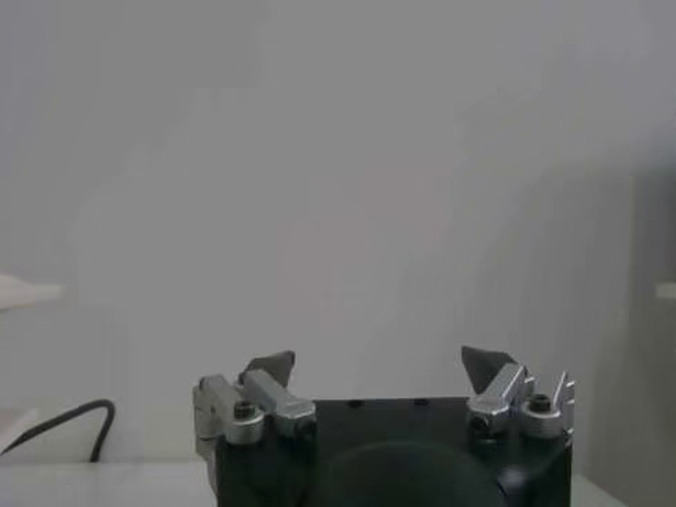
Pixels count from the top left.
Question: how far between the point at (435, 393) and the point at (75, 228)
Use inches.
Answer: The distance of the point at (435, 393) from the point at (75, 228) is about 16.9 in.

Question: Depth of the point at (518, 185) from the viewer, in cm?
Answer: The camera is separated from the point at (518, 185) by 55.4 cm.

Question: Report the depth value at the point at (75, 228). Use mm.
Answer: The point at (75, 228) appears at a camera distance of 479 mm.

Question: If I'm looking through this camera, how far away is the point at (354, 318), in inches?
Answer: The distance between the lens and the point at (354, 318) is 20.3 in.

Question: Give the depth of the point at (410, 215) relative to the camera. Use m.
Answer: Along the camera's viewing axis, the point at (410, 215) is 0.531 m out.

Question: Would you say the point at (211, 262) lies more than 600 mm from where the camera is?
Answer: nope

